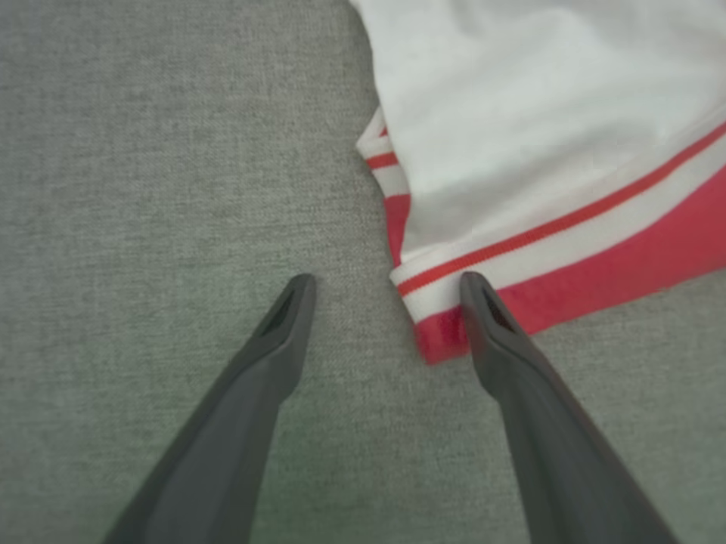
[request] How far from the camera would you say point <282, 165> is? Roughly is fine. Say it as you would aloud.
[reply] eleven centimetres
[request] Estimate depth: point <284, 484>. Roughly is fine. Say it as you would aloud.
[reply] ten centimetres
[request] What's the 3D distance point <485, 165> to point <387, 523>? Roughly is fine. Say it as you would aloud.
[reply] ten centimetres
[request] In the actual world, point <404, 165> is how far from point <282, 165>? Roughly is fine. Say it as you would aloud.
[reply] four centimetres
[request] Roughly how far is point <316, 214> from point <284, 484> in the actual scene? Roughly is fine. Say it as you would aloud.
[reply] seven centimetres
